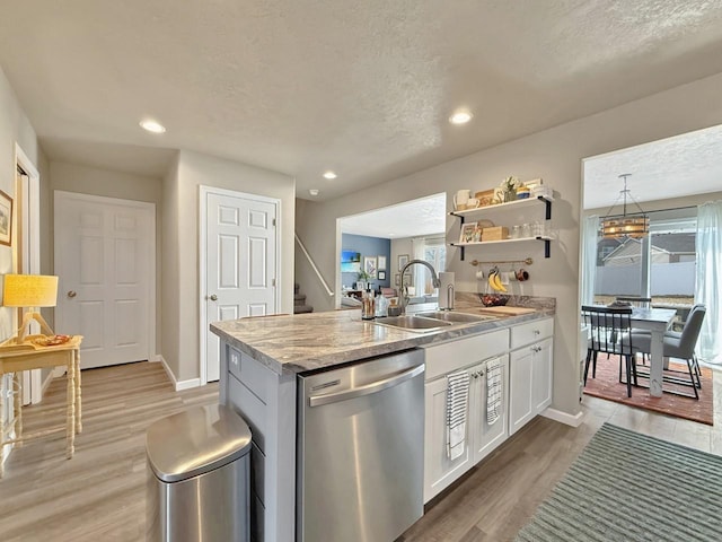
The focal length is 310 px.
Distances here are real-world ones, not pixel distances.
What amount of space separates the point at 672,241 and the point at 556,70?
16.1ft

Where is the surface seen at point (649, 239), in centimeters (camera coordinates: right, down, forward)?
(476, -51, 509)

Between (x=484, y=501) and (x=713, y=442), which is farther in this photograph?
(x=713, y=442)

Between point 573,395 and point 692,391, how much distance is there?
1889 millimetres

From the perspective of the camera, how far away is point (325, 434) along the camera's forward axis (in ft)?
3.60

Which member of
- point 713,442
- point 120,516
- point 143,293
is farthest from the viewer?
point 143,293

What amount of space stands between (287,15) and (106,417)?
3.15 metres

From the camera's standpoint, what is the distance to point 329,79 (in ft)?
6.44

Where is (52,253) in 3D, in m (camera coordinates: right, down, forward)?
(-3.55, -0.20, 3.55)

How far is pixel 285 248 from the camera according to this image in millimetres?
3932

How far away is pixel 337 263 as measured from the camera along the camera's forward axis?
5223mm

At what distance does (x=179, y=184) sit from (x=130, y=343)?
2.36 m

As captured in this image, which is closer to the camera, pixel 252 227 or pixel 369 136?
pixel 369 136

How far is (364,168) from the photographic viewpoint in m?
3.73

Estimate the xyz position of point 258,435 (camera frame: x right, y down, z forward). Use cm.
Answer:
(-39, 63, 118)

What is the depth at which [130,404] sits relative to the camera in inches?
110

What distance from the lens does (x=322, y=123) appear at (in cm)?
257

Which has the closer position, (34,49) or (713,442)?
(34,49)

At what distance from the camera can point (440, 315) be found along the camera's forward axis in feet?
7.76

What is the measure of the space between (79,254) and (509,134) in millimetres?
4909

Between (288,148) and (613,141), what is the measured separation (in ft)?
8.98

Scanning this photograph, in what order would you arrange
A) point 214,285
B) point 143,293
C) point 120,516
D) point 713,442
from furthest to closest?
point 143,293
point 214,285
point 713,442
point 120,516

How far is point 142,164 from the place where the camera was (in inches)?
141
